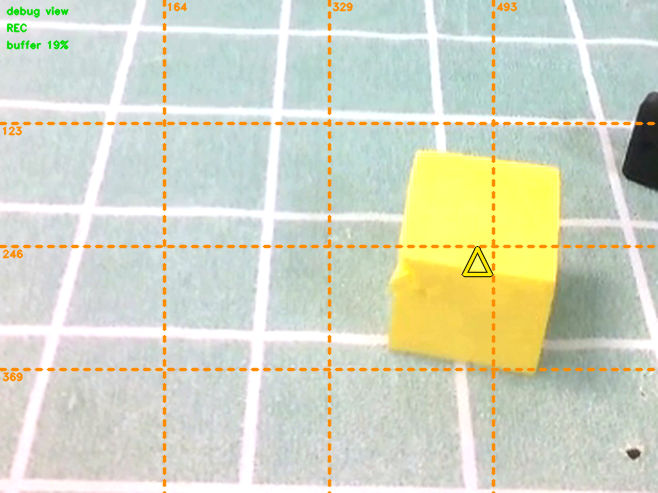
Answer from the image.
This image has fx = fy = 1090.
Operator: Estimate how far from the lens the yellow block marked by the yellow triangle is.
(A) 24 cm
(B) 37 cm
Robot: A
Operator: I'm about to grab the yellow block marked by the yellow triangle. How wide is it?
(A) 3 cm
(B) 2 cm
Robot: A
